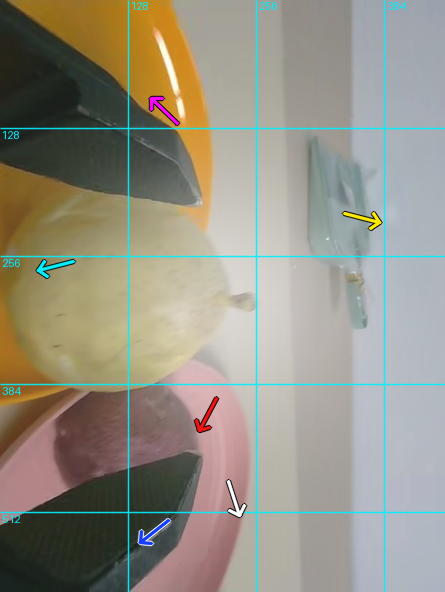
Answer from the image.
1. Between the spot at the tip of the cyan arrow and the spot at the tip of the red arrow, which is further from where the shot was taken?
spot at the tip of the red arrow
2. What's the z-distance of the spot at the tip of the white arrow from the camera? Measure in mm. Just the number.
252
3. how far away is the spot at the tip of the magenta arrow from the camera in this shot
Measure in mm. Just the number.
179
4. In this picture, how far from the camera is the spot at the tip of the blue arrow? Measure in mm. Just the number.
65
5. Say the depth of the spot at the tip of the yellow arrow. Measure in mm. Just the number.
470
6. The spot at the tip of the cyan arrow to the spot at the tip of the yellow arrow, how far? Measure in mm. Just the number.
458
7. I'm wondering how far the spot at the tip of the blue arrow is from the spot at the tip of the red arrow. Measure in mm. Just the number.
171
